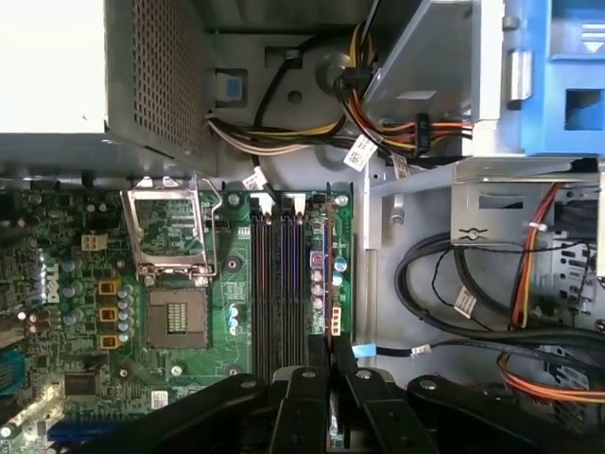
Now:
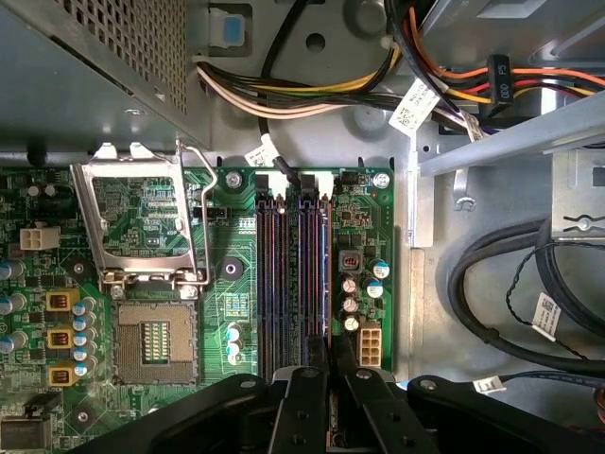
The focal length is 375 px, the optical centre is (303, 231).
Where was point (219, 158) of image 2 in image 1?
[223, 182]
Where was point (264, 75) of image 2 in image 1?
[256, 123]
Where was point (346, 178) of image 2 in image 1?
[316, 199]
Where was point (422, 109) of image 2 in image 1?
[366, 152]
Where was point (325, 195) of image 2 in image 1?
[299, 212]
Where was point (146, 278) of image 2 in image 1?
[171, 271]
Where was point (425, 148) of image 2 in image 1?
[375, 176]
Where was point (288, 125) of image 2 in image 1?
[274, 158]
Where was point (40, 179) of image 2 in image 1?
[93, 198]
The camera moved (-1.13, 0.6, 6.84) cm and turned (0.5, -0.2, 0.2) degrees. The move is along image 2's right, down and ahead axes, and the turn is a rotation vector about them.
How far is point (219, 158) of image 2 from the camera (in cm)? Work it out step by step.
In image 1: (223, 182)
Lens distortion: small
Without the rotation = (223, 182) rotated by (-0.5, 0.2, -0.2) degrees = (224, 186)
Parallax in y = 186 - 158 = 28 px
Pixels from centre = 186 - 231 = -45 px
Depth = (focal length * move down - pixels from centre * move ahead) / parallax = (375 * 0.6 - (-45) * 6.84) / 28 = (225 - (-307.8)) / 28 = 532.8 / 28 = 19.0 cm
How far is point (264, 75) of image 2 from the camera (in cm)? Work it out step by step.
In image 1: (256, 123)
Lens distortion: small
Without the rotation = (256, 123) rotated by (-0.5, 0.2, -0.2) degrees = (257, 127)
Parallax in y = 127 - 75 = 52 px
Pixels from centre = 127 - 231 = -104 px
Depth = (focal length * move down - pixels from centre * move ahead) / parallax = (375 * 0.6 - (-104) * 6.84) / 52 = (225 - (-711.36)) / 52 = 936.36 / 52 = 18.0 cm
